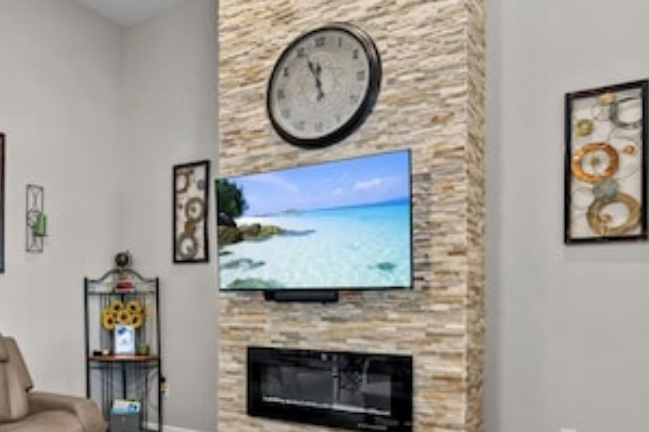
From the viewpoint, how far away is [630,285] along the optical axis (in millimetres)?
3486

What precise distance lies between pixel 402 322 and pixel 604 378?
3.35 feet

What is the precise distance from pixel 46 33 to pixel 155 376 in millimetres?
2809

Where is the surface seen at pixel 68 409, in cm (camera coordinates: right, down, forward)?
(-154, 116, 335)

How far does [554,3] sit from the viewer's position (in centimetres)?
383

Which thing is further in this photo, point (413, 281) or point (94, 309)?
point (94, 309)

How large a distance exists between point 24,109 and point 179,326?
2.01 metres

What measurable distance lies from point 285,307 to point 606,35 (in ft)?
7.18

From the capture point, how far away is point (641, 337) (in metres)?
3.44

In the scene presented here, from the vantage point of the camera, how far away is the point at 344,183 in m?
3.73

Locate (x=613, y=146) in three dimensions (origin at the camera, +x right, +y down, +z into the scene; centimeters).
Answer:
(139, -31, 360)

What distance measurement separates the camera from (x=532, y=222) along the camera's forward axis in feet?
12.2

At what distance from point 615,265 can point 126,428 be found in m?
3.33

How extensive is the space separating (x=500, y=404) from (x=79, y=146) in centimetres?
354

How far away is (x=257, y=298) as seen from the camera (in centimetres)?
398

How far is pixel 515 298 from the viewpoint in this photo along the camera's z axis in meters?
3.70

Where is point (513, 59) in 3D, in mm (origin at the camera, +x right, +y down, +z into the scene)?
(967, -818, 3856)

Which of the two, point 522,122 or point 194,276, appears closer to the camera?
point 522,122

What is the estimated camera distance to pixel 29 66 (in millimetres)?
4345

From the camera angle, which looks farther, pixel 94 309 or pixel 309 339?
pixel 94 309

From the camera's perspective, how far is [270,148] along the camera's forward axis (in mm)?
4062
